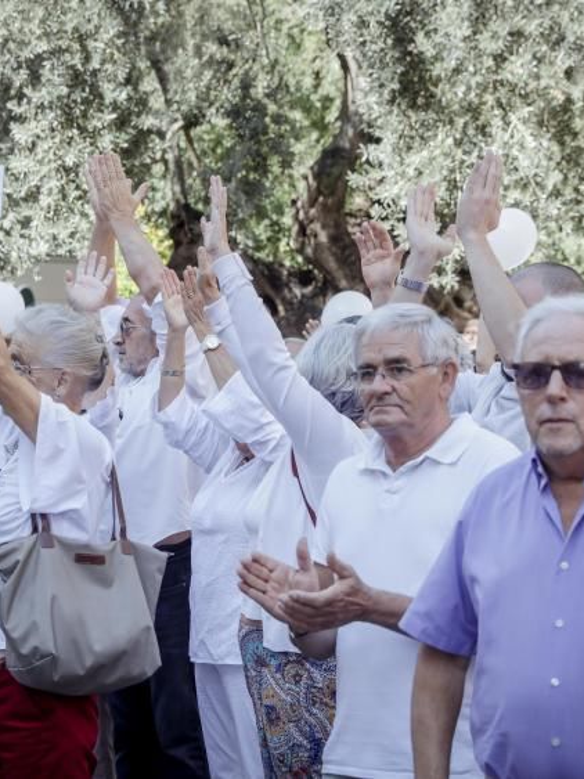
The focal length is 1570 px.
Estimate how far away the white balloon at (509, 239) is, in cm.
840.6
